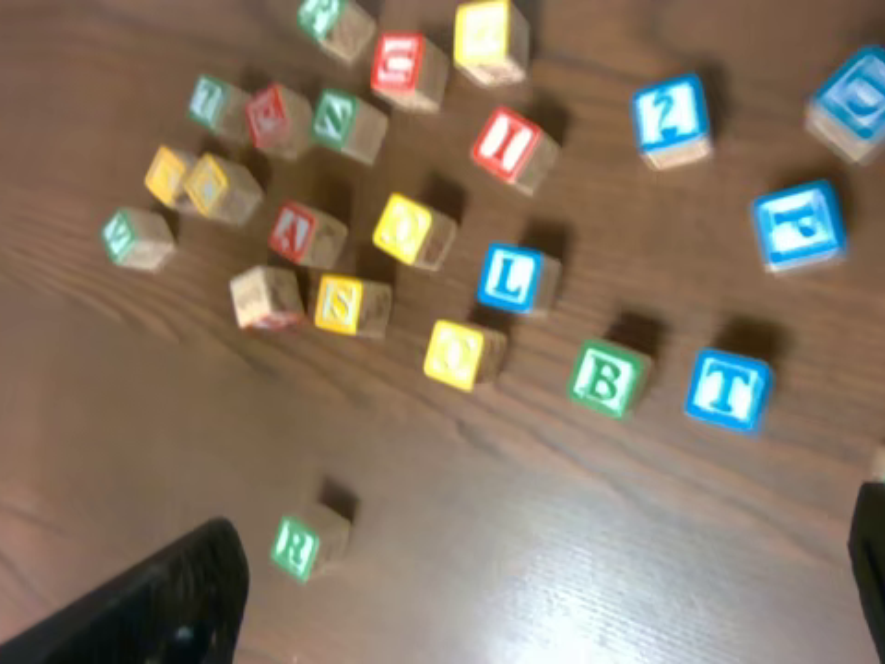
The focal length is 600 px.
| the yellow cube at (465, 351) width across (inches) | 1.5 |
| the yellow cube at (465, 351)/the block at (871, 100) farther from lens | yellow cube |
